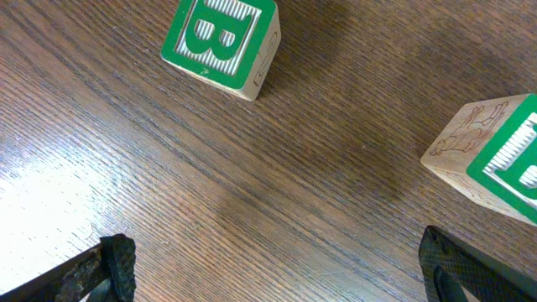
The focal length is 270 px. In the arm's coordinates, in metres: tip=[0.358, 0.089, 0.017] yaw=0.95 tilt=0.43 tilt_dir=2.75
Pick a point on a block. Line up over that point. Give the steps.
Block: at (224, 36)
Going straight down, the gripper lands at: (273, 224)
Offset right in the picture ≈ -0.015 m
Offset up in the picture ≈ 0.073 m
Picture right, in the arm's axes = (cos(yaw), sin(yaw)) = (cos(0.95), sin(0.95)) = (0.582, 0.813)
Picture up, in the arm's axes = (-sin(yaw), cos(yaw)) = (-0.813, 0.582)
Move = offset right × picture right + offset up × picture up = -0.015 × (0.582, 0.813) + 0.073 × (-0.813, 0.582) = (-0.068, 0.030) m
Goal = tip + move = (0.358, 0.089) + (-0.068, 0.030) = (0.290, 0.119) m
Distance to move = √((-0.068)² + 0.030²) = 0.074 m
Lined up before moving (within 0.02 m)? 0.074 ≥ 0.02, so no
